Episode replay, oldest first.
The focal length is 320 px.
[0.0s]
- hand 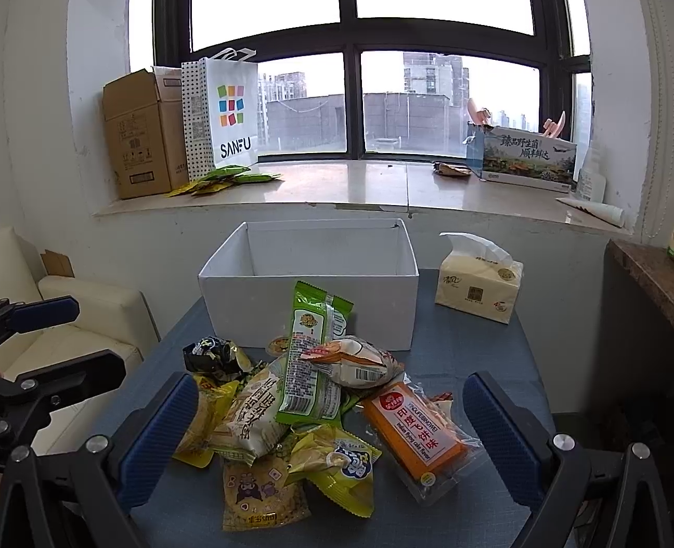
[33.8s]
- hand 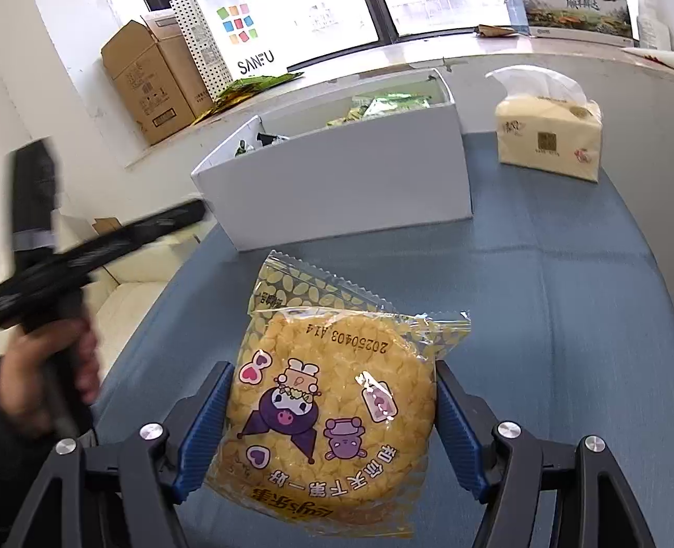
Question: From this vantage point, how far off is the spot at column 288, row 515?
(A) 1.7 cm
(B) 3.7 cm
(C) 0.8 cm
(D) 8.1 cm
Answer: (D)

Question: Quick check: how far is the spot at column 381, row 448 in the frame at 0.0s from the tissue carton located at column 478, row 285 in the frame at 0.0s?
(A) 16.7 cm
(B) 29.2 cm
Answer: (B)

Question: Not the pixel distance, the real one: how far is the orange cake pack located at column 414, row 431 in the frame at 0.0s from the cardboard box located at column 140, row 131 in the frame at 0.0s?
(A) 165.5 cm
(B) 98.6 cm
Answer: (B)

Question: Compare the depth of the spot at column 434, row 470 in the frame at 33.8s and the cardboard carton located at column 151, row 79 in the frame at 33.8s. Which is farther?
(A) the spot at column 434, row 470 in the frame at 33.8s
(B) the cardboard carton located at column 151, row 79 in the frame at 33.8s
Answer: (B)

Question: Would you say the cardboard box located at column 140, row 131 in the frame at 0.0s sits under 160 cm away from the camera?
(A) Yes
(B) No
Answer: (A)

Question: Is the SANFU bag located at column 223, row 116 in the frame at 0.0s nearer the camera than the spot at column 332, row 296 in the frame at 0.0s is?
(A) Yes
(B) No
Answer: (B)

